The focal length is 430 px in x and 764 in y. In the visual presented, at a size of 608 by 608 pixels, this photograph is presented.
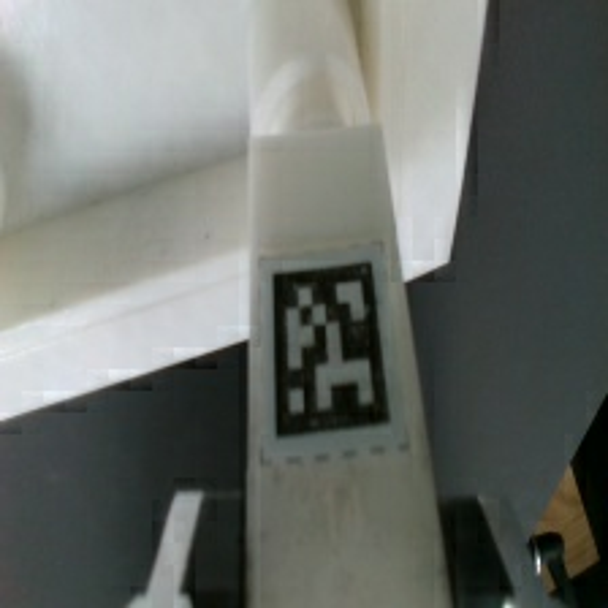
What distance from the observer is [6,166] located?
141 millimetres

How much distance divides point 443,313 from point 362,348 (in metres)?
0.163

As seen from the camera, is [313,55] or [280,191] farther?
[313,55]

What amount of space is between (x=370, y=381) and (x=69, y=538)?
0.931 ft

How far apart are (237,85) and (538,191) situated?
13.7cm

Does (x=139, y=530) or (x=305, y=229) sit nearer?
(x=305, y=229)

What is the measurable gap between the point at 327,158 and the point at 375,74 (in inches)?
1.47

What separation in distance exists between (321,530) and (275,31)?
0.079 meters

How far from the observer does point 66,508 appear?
26.6 cm

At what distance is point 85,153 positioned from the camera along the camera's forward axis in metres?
0.143

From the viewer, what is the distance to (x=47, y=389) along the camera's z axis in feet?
0.509

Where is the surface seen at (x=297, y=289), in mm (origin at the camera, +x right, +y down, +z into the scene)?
(-2, -1, 78)

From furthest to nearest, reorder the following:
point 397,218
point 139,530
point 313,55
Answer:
point 139,530, point 397,218, point 313,55

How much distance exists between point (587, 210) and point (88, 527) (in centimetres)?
30.8

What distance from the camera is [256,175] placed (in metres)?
0.088

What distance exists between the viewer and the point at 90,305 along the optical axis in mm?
140

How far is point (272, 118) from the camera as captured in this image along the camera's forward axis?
0.113 m

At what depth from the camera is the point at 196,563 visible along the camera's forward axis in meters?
0.074

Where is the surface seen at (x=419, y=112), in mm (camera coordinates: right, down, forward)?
(32, -30, 122)

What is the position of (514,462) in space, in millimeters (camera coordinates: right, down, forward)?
(159, 71, 333)

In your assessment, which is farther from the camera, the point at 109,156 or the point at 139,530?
the point at 139,530

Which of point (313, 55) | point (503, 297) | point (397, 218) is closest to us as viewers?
point (313, 55)

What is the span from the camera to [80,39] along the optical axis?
125 millimetres
